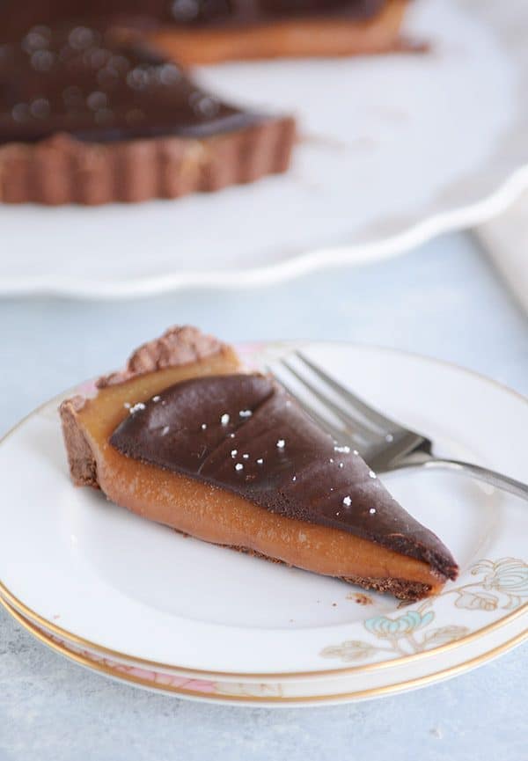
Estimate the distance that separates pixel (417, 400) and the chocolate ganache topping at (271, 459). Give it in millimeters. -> Estimated: 58mm.
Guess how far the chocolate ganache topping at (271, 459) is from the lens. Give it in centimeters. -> The chocolate ganache topping at (271, 459) sits about 39.6cm away.
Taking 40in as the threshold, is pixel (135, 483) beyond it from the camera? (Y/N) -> N
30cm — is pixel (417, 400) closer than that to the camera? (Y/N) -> N
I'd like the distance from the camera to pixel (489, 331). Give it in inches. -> Around 20.2in.
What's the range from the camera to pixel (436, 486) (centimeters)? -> Maybe 40.6cm.
